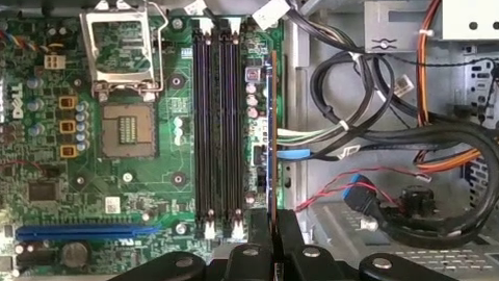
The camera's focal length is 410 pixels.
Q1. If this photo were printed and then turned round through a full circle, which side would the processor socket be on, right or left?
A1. left

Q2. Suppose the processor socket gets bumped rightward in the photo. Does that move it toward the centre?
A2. yes

